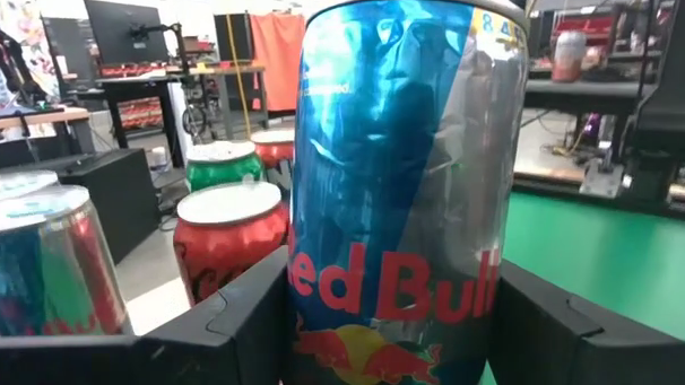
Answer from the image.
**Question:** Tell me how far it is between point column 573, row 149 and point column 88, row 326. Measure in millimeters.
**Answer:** 3996 millimetres.

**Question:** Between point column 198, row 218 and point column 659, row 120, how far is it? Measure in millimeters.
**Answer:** 598 millimetres.

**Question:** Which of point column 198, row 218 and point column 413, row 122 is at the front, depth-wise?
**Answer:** Point column 413, row 122.

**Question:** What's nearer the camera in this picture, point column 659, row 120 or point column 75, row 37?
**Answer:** Point column 659, row 120.

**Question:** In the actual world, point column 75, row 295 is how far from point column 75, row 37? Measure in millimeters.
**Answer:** 5166 millimetres.

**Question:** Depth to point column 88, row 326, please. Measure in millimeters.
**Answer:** 179 millimetres.

